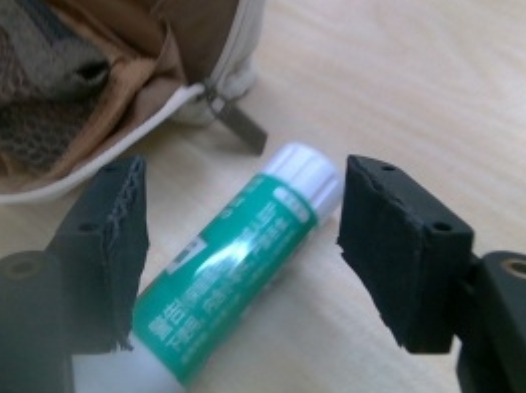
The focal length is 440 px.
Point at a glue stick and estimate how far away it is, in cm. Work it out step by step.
Position in the image: (191, 303)
Endpoints: (179, 258), (239, 317)
Apparent size = √((239 - 179)² + (317 - 258)²) = 84 px
Physical size ≈ 2.2 cm
Depth = focal length · physical size / apparent size = 440 · 2.2 / 84 = 11.5 cm
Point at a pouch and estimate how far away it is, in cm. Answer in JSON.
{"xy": [41, 35], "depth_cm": 12.0}
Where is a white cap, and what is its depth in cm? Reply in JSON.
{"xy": [298, 167], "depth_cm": 12.9}
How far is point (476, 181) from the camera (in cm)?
15.2
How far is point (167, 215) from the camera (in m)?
0.15
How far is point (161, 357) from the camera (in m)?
0.10
